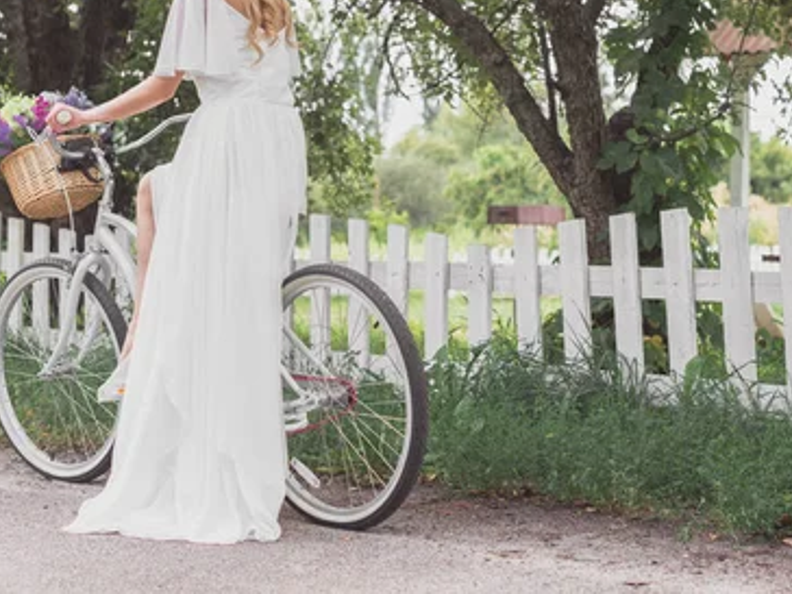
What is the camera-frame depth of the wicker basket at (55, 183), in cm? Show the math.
Edge pixels: (11, 200), (97, 162)
True span across the view ≈ 32.8 cm
Span in the image = sqrt((97 - 11)^2 + (200 - 162)^2) = 94 px
Focal length ≈ 1570 px
Distance = focal length * true span / span in the image = 1570 * 32.8 / 94 = 547.8 cm
